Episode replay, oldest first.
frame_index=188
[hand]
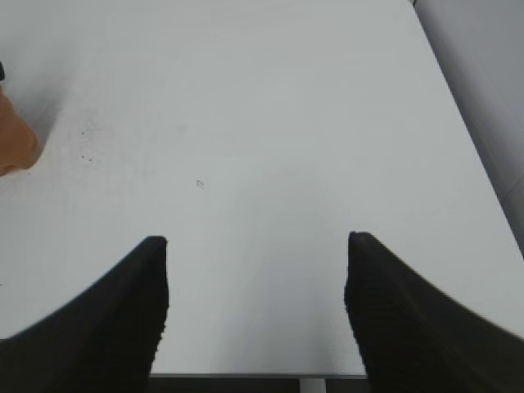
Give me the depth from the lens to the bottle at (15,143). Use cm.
40.3

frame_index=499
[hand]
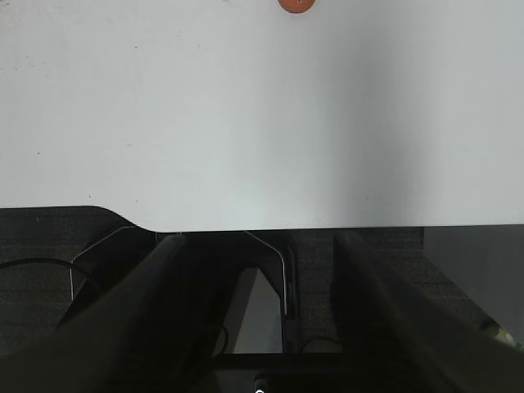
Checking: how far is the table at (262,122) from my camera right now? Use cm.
31.8

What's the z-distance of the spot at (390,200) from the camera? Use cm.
31.5

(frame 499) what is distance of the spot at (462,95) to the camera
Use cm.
30.2

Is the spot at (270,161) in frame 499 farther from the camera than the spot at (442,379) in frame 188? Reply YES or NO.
YES.

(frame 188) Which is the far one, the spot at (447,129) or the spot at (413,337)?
spot at (447,129)

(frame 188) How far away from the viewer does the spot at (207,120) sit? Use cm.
47.8

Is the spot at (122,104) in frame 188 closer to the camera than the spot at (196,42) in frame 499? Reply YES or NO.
NO.

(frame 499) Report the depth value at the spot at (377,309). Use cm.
8.3

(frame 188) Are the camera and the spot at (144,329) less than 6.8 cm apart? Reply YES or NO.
NO.

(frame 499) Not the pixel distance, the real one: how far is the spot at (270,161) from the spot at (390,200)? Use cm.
9.8

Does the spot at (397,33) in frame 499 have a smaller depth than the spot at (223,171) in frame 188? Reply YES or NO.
YES.

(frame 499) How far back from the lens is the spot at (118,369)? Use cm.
6.5

